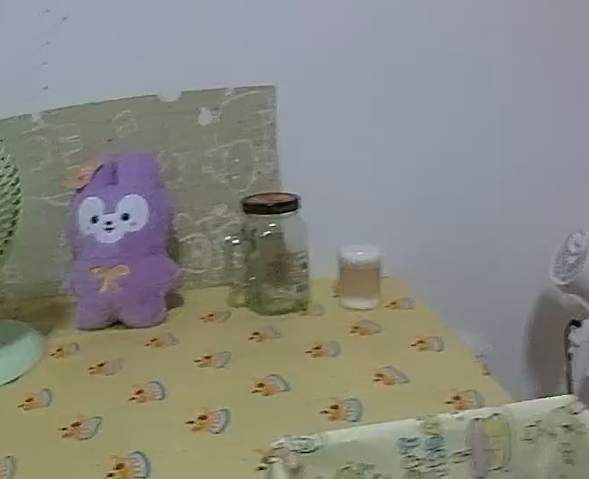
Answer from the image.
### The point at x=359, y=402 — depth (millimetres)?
479 millimetres

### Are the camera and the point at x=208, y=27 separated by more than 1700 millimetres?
No

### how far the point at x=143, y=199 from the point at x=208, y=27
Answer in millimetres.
254 millimetres

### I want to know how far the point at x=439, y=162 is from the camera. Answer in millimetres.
799 millimetres

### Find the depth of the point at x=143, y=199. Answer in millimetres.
662 millimetres

